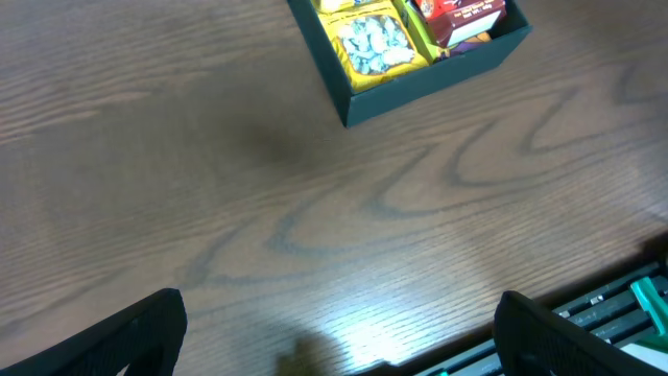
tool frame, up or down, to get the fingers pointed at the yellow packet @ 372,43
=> Up.
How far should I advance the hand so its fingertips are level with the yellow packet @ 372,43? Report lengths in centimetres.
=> 33.2 cm.
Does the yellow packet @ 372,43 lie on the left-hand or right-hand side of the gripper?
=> Right.
